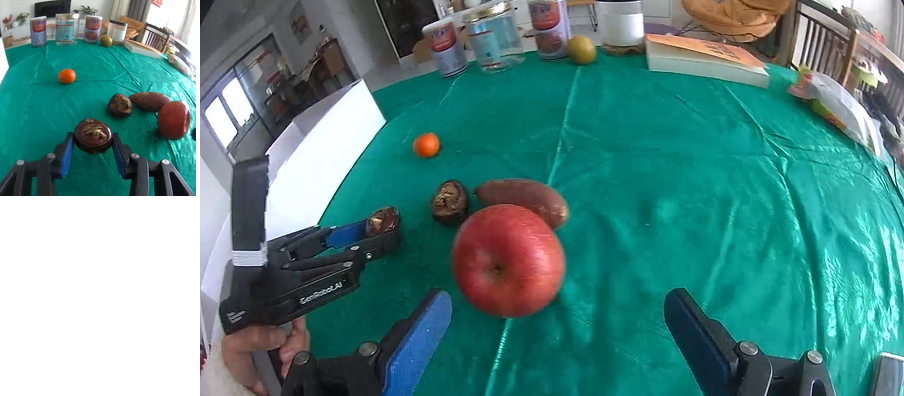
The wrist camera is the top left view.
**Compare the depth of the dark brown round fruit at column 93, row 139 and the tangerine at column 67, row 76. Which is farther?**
The tangerine

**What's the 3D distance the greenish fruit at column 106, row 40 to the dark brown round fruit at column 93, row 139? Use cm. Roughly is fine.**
Roughly 39 cm

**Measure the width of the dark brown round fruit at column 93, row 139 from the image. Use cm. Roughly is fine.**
Roughly 4 cm

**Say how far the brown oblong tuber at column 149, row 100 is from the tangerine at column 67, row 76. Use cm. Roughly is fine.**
Roughly 16 cm

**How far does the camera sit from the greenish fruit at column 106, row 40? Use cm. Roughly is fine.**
Roughly 35 cm

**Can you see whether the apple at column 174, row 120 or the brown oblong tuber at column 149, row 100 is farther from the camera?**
The brown oblong tuber

